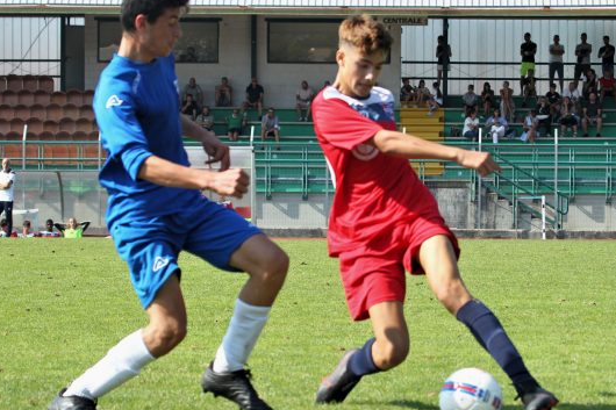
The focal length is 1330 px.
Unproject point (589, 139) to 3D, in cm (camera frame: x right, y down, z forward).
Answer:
(772, -178, 3638)

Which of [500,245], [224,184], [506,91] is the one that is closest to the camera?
[224,184]

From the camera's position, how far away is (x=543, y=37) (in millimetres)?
44073

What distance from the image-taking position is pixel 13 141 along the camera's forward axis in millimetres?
34760

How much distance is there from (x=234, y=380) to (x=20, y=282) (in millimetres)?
9434

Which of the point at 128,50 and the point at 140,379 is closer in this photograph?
the point at 128,50

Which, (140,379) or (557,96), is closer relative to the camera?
(140,379)

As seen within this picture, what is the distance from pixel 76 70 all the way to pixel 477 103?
41.0 feet

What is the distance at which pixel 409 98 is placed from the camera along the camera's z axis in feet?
128

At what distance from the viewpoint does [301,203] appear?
33.1m

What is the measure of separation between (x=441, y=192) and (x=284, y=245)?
8065mm

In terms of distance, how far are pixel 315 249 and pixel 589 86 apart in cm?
1836

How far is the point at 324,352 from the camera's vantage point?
9.40 meters

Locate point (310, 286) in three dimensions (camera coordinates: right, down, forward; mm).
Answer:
(33, 931, 15249)

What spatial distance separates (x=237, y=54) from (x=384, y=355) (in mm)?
34444

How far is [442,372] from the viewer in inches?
328

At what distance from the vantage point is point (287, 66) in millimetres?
40451

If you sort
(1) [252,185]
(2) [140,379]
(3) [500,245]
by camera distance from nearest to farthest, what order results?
(2) [140,379] → (3) [500,245] → (1) [252,185]

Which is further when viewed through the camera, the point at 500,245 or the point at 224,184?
the point at 500,245

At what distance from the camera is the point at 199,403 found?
7.14m

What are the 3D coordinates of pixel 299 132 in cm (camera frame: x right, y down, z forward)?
(-25, -203, 3743)

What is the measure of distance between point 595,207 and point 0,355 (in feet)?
84.4

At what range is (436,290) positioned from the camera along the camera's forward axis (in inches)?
257
